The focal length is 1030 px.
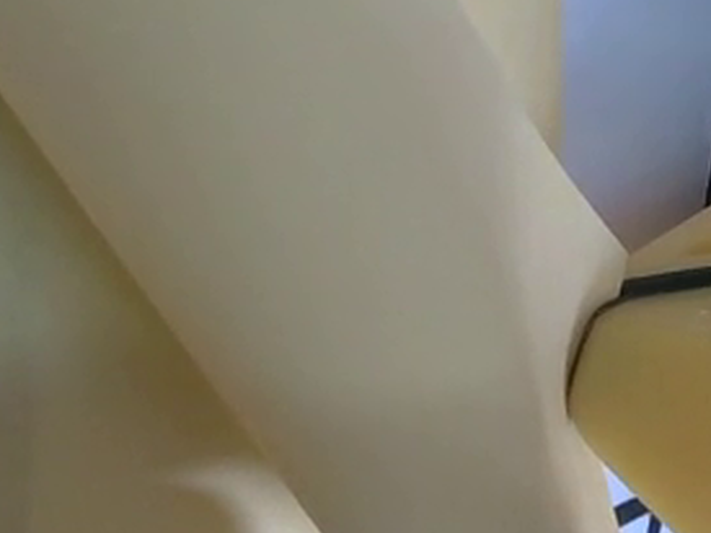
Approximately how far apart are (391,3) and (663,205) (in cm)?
6.6

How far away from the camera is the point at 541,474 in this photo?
0.106 m

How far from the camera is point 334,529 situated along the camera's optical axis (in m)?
0.097

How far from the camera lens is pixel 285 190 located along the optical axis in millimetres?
78

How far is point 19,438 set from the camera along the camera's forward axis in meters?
0.078

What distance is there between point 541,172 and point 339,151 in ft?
0.077

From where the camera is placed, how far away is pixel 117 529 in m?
0.086

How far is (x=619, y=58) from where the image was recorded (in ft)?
0.380

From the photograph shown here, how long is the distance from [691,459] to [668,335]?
12mm

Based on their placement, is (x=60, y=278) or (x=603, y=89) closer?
(x=60, y=278)

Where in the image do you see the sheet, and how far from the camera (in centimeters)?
[24, 125], 7.2 centimeters

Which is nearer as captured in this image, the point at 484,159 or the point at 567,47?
the point at 484,159

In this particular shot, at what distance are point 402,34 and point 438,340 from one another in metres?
0.028

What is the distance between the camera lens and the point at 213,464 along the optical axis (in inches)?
3.58

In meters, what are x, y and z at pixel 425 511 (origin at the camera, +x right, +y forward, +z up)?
(0.007, 0.100, -0.024)

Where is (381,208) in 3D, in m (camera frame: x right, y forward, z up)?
(0.002, 0.082, 0.005)

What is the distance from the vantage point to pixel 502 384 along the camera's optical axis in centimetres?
9.7

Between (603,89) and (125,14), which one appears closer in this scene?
(125,14)
